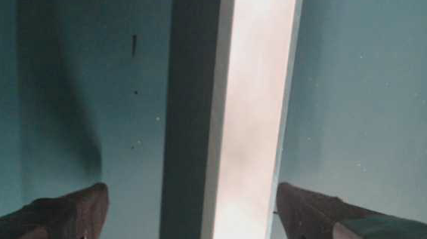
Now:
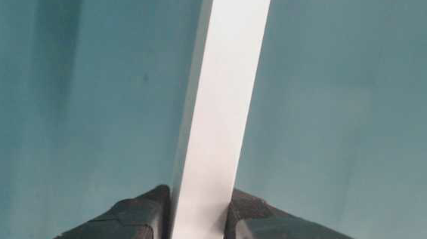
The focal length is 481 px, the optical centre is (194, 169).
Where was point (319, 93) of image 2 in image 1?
out of view
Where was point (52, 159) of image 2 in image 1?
out of view
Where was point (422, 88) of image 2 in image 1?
out of view
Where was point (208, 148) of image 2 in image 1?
moved
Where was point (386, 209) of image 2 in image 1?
out of view
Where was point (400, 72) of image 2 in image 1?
out of view
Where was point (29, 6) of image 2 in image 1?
out of view
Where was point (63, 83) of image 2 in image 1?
out of view
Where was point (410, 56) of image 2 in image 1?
out of view
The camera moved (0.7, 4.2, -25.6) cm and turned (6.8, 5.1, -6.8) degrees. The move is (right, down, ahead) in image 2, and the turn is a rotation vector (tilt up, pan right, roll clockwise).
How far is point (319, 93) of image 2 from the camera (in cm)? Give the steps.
In image 1: out of view, so can't triangulate
Depth ~ 43.4 cm
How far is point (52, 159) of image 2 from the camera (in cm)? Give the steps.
In image 1: out of view, so can't triangulate
Depth ~ 42.5 cm
